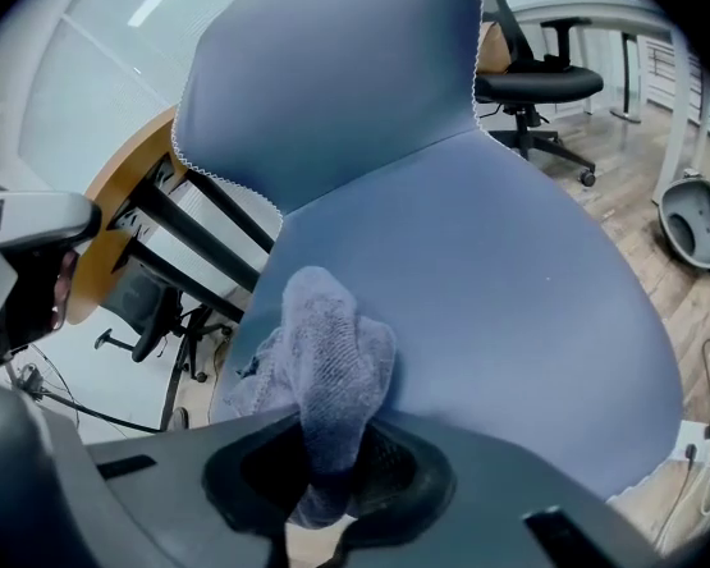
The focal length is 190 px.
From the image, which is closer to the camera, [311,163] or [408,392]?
[408,392]

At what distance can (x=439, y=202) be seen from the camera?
179 mm

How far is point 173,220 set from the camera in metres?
0.379

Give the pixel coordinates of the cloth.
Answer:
[331,348]

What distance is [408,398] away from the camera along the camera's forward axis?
101mm

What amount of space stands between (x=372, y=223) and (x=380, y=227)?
1.4 centimetres

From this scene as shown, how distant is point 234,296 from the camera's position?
134.3 cm

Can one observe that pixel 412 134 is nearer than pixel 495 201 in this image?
No

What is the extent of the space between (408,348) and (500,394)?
0.060 m

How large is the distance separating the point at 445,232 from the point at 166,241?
5.481 feet

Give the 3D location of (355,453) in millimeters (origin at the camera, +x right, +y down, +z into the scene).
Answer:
(2, 81, 73)

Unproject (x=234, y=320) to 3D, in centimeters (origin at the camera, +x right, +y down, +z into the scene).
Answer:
(-62.4, 18.1, 87.9)

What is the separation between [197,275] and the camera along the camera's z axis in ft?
4.165

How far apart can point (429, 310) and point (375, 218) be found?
0.128m

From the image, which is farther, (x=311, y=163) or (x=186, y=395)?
(x=186, y=395)

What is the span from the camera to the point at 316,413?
7.2 centimetres

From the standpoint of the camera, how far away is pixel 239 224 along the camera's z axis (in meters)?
0.792

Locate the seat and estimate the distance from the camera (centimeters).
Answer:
(504,279), 11.2 centimeters

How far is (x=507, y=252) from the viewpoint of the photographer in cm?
12.0
